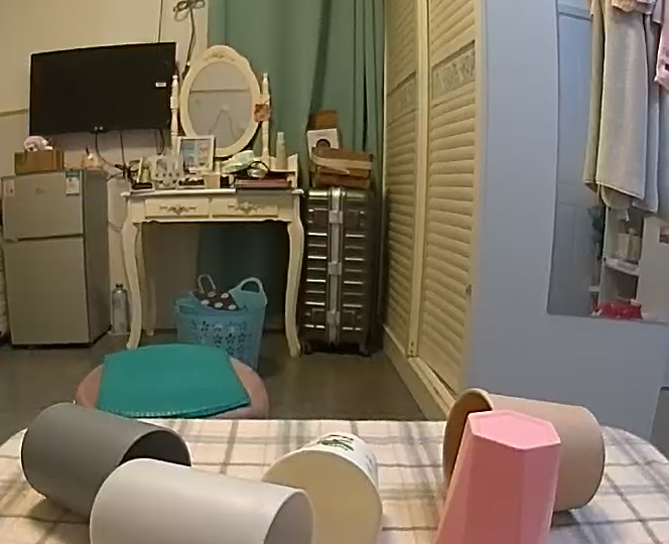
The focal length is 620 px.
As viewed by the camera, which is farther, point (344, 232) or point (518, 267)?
point (344, 232)

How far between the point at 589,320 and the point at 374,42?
1.869m

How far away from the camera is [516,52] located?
141.3 cm

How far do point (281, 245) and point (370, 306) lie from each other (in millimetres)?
480

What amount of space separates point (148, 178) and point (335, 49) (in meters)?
1.070

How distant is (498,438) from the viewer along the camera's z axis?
0.935 feet

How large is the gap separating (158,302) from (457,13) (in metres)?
1.865

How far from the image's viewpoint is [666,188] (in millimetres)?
1429

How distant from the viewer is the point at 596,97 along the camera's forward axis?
1.445 meters

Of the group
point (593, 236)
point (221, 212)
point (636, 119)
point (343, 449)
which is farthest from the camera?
point (221, 212)

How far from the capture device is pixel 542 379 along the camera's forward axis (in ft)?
5.028

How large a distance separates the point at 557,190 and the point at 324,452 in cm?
134.4

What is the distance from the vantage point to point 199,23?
2.823 m

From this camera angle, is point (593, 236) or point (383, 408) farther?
point (383, 408)

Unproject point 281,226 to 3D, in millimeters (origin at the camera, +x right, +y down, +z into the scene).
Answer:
(-229, -205, 2743)

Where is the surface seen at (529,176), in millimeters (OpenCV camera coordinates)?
(472, -247, 1456)

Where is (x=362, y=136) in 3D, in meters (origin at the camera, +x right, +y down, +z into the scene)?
(0.139, -0.652, 2.925)

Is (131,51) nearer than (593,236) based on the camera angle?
No

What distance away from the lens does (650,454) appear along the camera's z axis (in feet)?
1.620

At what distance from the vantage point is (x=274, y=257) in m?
2.775

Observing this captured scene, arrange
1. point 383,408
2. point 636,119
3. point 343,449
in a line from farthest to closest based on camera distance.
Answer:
point 383,408, point 636,119, point 343,449

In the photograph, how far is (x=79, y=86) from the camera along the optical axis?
276.1 cm

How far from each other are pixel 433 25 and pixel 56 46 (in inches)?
73.85
